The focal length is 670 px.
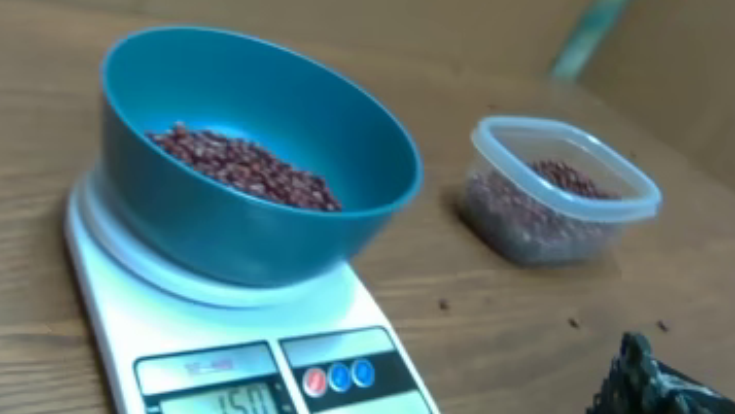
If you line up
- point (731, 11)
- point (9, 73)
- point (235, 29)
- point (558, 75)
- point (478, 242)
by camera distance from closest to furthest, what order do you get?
1. point (9, 73)
2. point (478, 242)
3. point (235, 29)
4. point (731, 11)
5. point (558, 75)

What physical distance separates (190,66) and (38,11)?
254 millimetres

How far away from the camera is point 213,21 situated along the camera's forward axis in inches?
26.73

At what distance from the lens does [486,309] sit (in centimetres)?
46.6

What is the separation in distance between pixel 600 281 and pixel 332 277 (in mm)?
282

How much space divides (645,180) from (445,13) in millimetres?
380

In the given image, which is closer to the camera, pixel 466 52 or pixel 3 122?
pixel 3 122

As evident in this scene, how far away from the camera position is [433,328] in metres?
0.424

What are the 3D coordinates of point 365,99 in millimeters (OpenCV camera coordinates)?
(-2, -64, 397)

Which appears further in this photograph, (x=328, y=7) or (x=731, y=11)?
(x=731, y=11)

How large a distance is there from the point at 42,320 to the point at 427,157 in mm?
398

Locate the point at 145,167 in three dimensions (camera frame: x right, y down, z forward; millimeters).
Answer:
(-94, -16, 273)

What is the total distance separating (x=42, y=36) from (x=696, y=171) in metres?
0.830

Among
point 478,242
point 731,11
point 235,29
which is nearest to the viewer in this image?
point 478,242

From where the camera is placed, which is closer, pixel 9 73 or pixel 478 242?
pixel 9 73

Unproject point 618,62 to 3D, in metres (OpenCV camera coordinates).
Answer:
(0.375, -0.219, 1.037)

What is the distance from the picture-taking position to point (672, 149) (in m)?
0.984

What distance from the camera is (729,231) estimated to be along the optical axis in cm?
79.4

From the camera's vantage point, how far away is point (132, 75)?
1.109 ft

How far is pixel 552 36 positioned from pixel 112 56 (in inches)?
32.79

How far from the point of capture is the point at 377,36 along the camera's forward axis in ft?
2.693

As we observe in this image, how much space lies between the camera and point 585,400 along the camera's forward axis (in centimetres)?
43.2

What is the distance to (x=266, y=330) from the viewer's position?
1.071 ft
